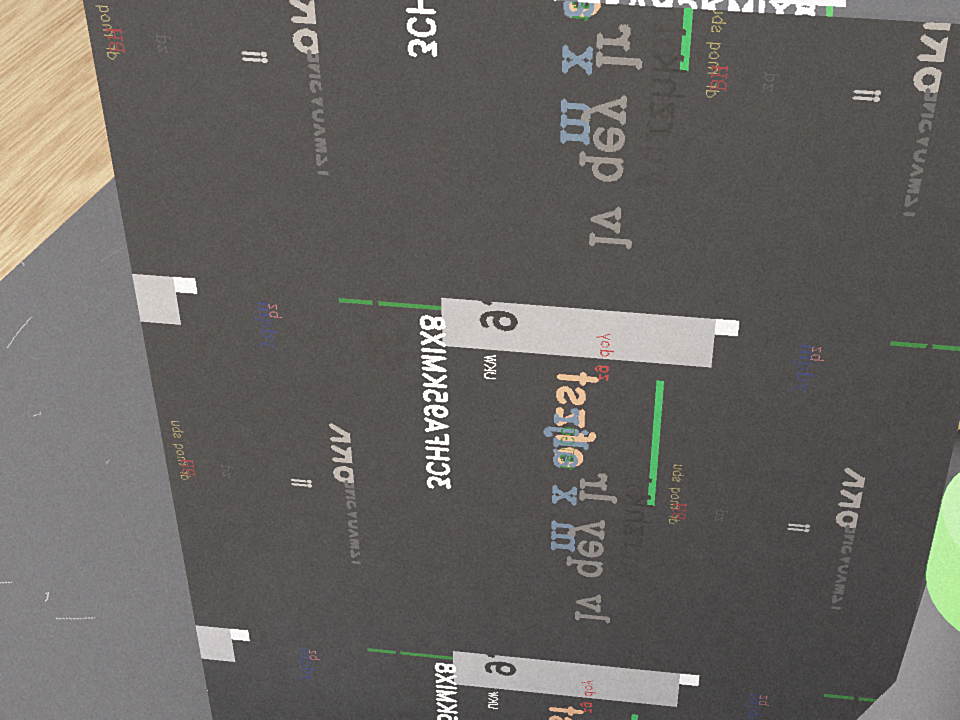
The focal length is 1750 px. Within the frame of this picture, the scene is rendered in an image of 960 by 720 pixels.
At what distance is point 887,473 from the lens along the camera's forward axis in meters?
0.425

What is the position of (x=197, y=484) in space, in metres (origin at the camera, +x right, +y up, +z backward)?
(-0.074, -0.033, -0.461)

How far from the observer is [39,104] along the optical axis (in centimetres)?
255.2

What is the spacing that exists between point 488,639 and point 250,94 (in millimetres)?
181

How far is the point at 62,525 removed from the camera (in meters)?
0.611

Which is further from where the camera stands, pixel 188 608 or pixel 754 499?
pixel 188 608

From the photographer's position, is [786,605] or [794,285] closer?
[794,285]

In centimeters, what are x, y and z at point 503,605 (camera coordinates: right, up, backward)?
(0.6, -6.7, -47.6)

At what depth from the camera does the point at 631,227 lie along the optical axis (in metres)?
0.387

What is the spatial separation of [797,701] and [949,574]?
0.202 m

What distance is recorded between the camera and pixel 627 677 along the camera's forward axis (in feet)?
1.604

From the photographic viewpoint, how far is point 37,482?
2.056 feet

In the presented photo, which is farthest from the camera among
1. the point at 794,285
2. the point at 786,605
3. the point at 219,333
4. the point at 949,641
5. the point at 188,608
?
the point at 188,608

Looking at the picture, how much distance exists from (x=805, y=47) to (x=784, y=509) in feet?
0.434

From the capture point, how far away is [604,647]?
482 mm

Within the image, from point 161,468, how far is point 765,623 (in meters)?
0.254

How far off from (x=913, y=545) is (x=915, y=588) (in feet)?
0.053

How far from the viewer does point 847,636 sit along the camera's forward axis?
18.32 inches

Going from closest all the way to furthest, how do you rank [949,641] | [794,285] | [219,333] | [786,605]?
[949,641] → [794,285] → [219,333] → [786,605]

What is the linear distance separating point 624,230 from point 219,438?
0.126 m

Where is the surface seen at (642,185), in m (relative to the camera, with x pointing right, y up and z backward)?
(0.035, 0.038, -0.379)

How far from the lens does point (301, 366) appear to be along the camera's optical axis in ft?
1.404

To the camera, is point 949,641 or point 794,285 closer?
point 949,641
